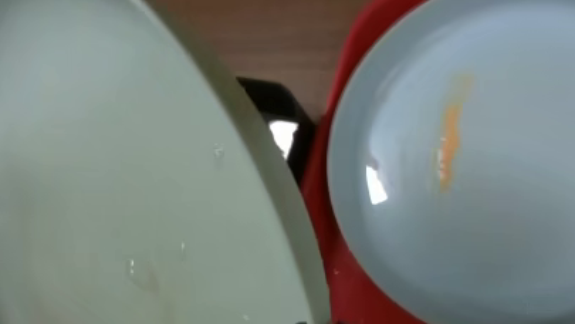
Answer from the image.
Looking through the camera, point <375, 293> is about 0.25 m away.
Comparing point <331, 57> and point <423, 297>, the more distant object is point <331, 57>.
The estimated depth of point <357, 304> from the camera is 0.25 m.
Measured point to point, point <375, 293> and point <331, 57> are 0.15 m apart.
